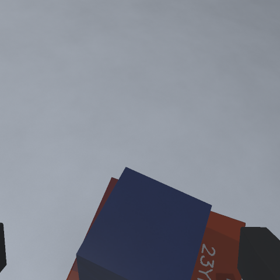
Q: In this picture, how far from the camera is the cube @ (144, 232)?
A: 12.1 cm
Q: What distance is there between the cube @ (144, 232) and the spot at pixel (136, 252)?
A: 0.9 cm
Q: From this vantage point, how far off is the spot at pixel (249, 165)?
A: 30.4 cm
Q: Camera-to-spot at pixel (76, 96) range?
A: 32.8 cm
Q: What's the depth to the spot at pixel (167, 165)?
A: 28.8 cm
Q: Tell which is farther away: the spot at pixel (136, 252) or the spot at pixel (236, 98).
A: the spot at pixel (236, 98)
